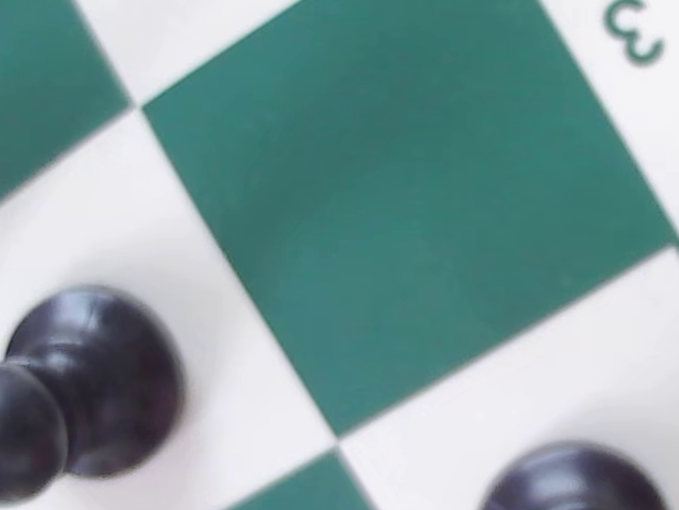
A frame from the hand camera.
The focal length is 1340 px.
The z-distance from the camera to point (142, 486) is 13.0 cm.
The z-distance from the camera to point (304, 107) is 12.2 cm.
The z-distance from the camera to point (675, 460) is 12.0 cm.
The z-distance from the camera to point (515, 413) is 12.2 cm.
